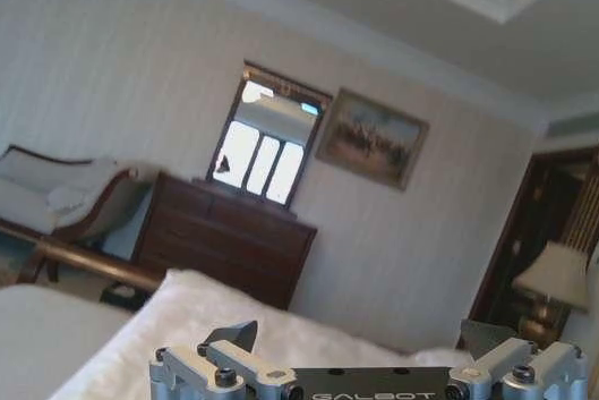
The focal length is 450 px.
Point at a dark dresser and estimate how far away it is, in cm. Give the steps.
Location: (251, 246)
Edge pixels: (146, 216), (304, 263)
Apparent size = √((304 − 146)² + (263 − 216)²) = 165 px
Actual size ≈ 113.8 cm
Depth = focal length × actual size ÷ apparent size = 450 × 113.8 ÷ 165 = 310.4 cm
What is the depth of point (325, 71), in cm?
359.6
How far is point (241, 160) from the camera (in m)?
3.552
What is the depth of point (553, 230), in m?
3.601
